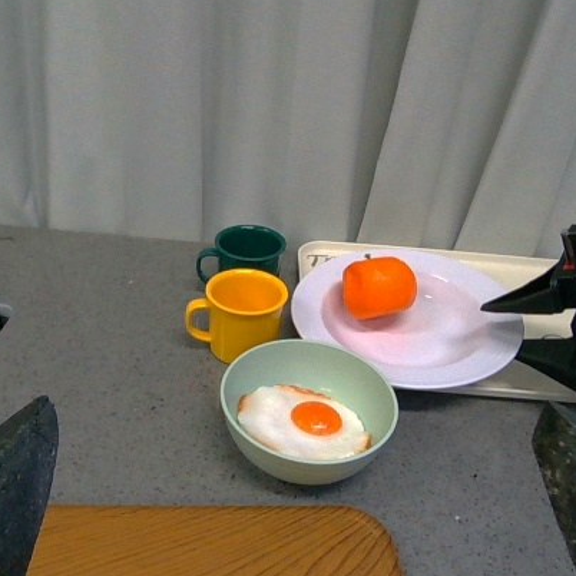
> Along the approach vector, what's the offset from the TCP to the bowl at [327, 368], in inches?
12.7 in
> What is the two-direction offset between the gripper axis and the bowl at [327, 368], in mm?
right: 67 mm, then down: 219 mm
